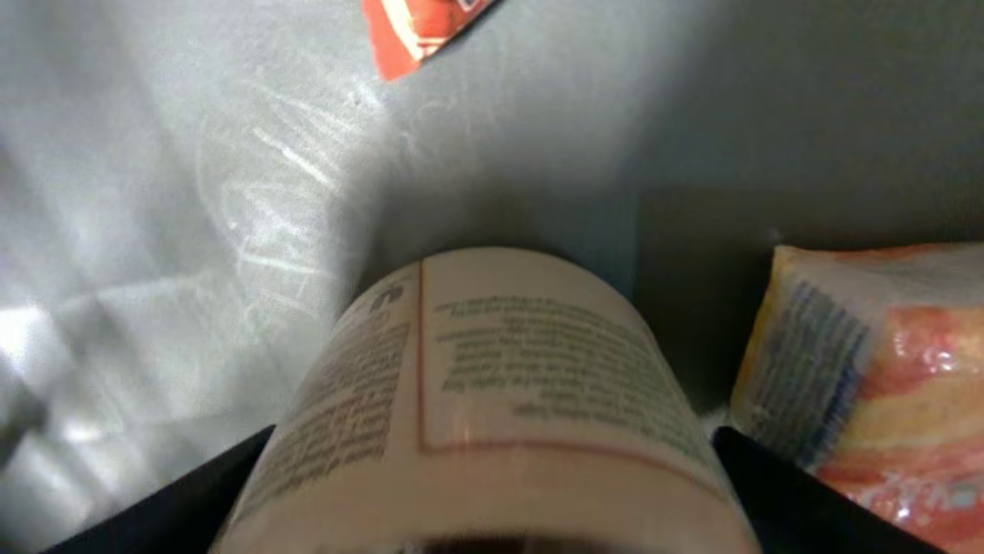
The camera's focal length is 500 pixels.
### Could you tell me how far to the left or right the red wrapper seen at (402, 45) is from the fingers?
Should be 1.2 centimeters left.

